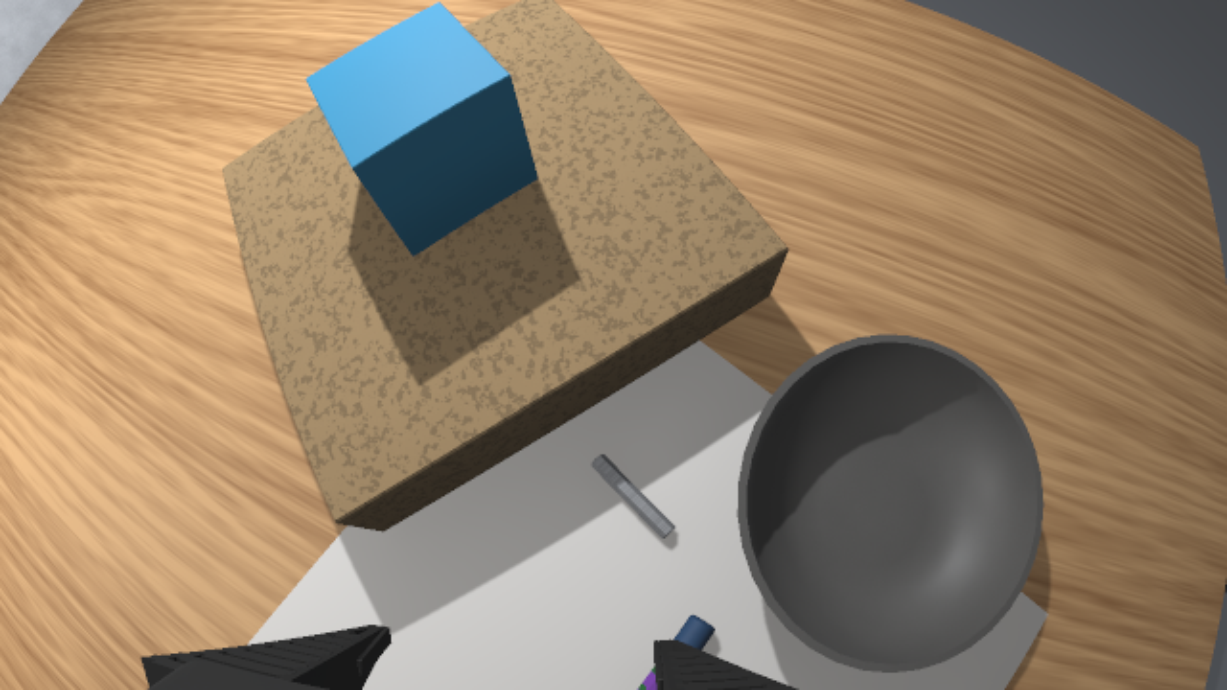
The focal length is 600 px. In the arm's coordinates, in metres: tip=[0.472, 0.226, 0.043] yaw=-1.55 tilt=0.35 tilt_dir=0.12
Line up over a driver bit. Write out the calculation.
Driver bit: at (631, 495)
Going straight down, the gripper lands at: (562, 617)
Gap right in the image ≈ 0.027 m
Gap up in the image ≈ 0.046 m
Image right, in the arm's axes = (cos(yaw), sin(yaw)) = (cos(-1.55), sin(-1.55)) = (0.021, -1.000)
Image up, in the arm's axes = (-sin(yaw), cos(yaw)) = (1.000, 0.021)
Move = gap right * image right + gap up * image up = 0.027 * (0.021, -1.000) + 0.046 * (1.000, 0.021) = (0.047, -0.026) m
New position = tip + move = (0.472, 0.226) + (0.047, -0.026) = (0.519, 0.200) m
Length of the move = sqrt(0.047^2 + (-0.026)^2) = 0.054 m
Lined up before moving (within 0.02 m)? 0.054 >= 0.02, so no
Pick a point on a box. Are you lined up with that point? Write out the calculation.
Box: at (499, 286)
Going straight down, the gripper lands at: (562, 617)
Gap right in the image ≈ -0.019 m
Gap up in the image ≈ 0.115 m
Image right, in the arm's axes = (cos(yaw), sin(yaw)) = (cos(-1.55), sin(-1.55)) = (0.021, -1.000)
Image up, in the arm's axes = (-sin(yaw), cos(yaw)) = (1.000, 0.021)
Move = gap right * image right + gap up * image up = -0.019 * (0.021, -1.000) + 0.115 * (1.000, 0.021) = (0.115, 0.021) m
New position = tip + move = (0.472, 0.226) + (0.115, 0.021) = (0.587, 0.247) m
Length of the move = sqrt(0.115^2 + 0.021^2) = 0.117 m
Lined up (within 0.02 m)? 0.117 >= 0.02, so no
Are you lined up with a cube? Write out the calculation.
Cube: at (426, 125)
Going straight down, the gripper lands at: (562, 617)
Gap right in the image ≈ -0.032 m
Gap up in the image ≈ 0.144 m
Image right, in the arm's axes = (cos(yaw), sin(yaw)) = (cos(-1.55), sin(-1.55)) = (0.021, -1.000)
Image up, in the arm's axes = (-sin(yaw), cos(yaw)) = (1.000, 0.021)
Move = gap right * image right + gap up * image up = -0.032 * (0.021, -1.000) + 0.144 * (1.000, 0.021) = (0.143, 0.035) m
New position = tip + move = (0.472, 0.226) + (0.143, 0.035) = (0.615, 0.261) m
Length of the move = sqrt(0.143^2 + 0.035^2) = 0.147 m
Lined up (within 0.02 m)? 0.147 >= 0.02, so no
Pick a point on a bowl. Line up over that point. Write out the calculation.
Bowl: at (890, 503)
Going straight down, the gripper lands at: (562, 617)
Gap right in the image ≈ 0.128 m
Gap up in the image ≈ 0.038 m
Image right, in the arm's axes = (cos(yaw), sin(yaw)) = (cos(-1.55), sin(-1.55)) = (0.021, -1.000)
Image up, in the arm's axes = (-sin(yaw), cos(yaw)) = (1.000, 0.021)
Move = gap right * image right + gap up * image up = 0.128 * (0.021, -1.000) + 0.038 * (1.000, 0.021) = (0.041, -0.127) m
New position = tip + move = (0.472, 0.226) + (0.041, -0.127) = (0.513, 0.099) m
Length of the move = sqrt(0.041^2 + (-0.127)^2) = 0.133 m
Lined up before moving (within 0.02 m)? 0.133 >= 0.02, so no
